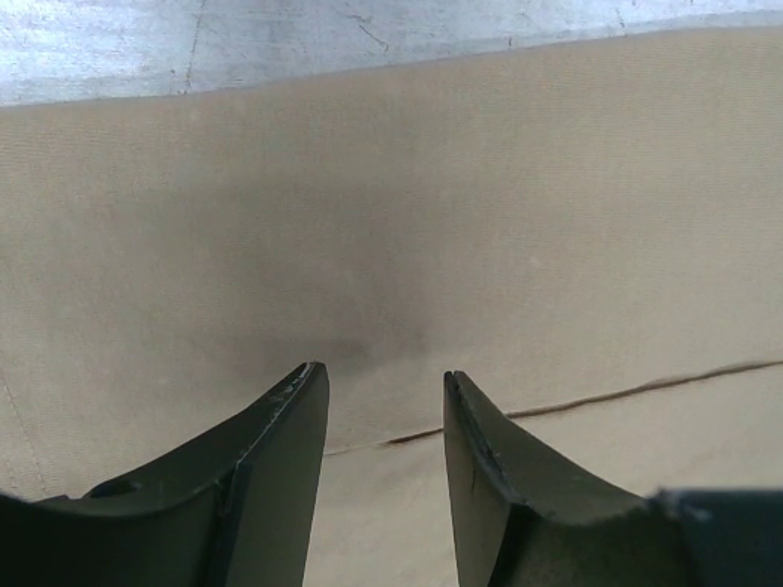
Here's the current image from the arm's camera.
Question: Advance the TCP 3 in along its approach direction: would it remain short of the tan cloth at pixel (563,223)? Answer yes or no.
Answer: No

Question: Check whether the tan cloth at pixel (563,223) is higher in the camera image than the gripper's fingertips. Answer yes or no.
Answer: Yes

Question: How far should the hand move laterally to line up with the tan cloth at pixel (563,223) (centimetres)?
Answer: Right 5.1 cm

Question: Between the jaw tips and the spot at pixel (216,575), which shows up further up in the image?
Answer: The jaw tips

